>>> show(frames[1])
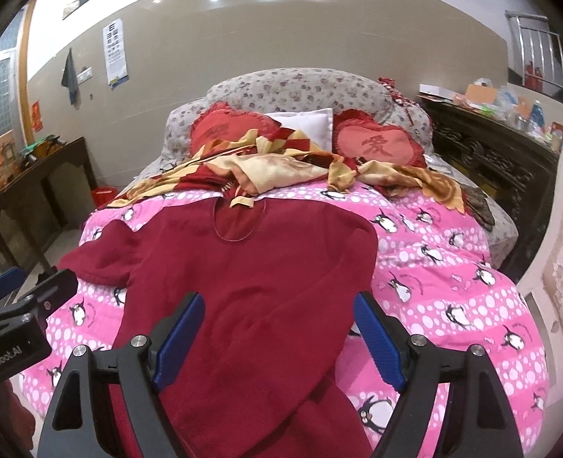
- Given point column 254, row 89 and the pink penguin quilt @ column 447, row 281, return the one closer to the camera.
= pink penguin quilt @ column 447, row 281
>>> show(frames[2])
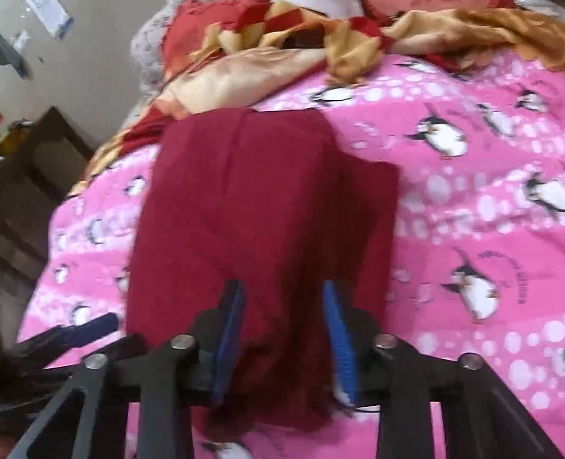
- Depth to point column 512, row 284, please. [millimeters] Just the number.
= 164
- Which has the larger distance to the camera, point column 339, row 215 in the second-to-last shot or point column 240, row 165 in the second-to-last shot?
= point column 240, row 165 in the second-to-last shot
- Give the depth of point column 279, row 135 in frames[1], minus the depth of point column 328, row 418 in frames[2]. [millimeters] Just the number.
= 452
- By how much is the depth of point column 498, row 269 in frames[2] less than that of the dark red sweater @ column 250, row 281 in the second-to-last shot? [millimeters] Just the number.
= 152
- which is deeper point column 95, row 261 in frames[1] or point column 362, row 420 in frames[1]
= point column 95, row 261 in frames[1]
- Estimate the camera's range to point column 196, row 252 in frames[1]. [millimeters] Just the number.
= 361
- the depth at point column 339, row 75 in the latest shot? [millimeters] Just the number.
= 282
